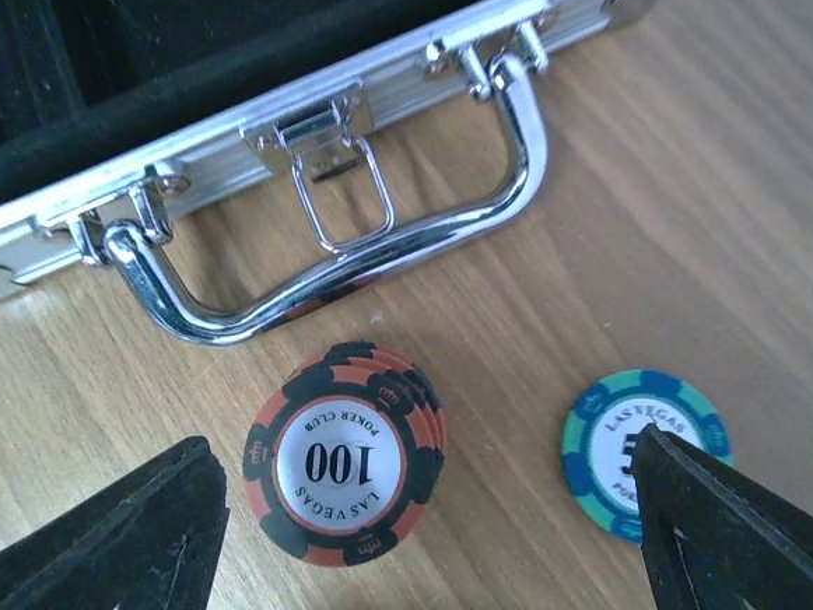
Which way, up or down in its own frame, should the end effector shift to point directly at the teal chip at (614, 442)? Down.
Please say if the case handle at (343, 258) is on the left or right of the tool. Left.
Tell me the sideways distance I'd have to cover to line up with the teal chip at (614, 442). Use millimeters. 44 millimeters right.
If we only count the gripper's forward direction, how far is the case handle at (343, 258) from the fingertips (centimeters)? ~5.0 centimeters.
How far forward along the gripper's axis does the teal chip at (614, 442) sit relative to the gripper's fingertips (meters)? ~0.028 meters.
